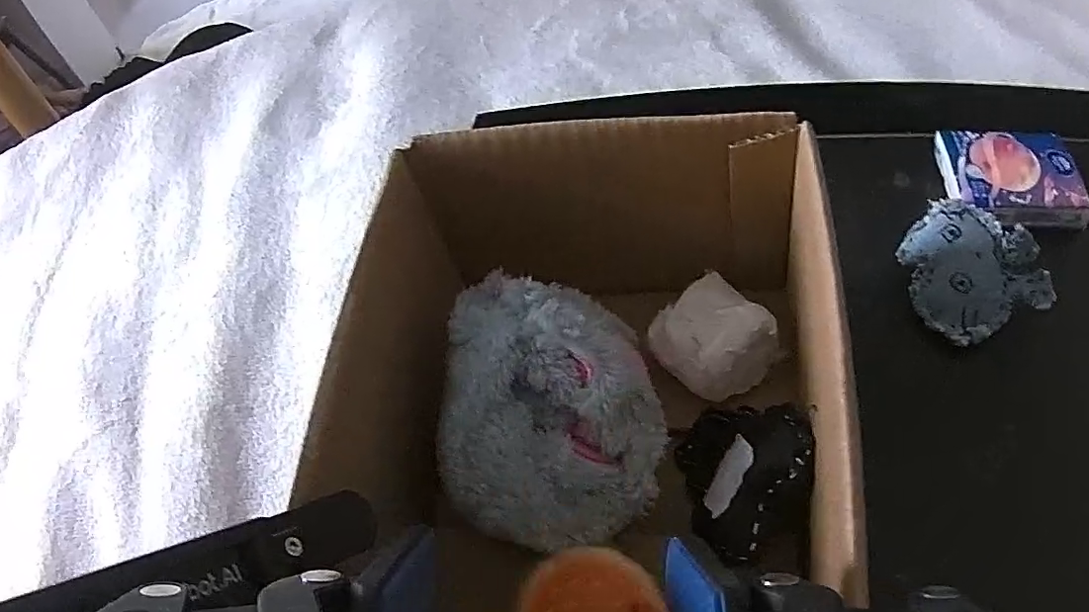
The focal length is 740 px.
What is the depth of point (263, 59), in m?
0.513
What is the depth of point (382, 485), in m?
0.228
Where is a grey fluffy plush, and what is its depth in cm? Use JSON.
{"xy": [546, 417], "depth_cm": 22.8}
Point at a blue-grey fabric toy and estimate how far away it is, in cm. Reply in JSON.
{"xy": [965, 275], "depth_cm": 26.3}
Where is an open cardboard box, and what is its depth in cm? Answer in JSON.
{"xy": [607, 161], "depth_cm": 25.2}
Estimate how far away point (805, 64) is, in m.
0.375
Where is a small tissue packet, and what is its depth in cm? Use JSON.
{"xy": [1014, 181], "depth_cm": 27.6}
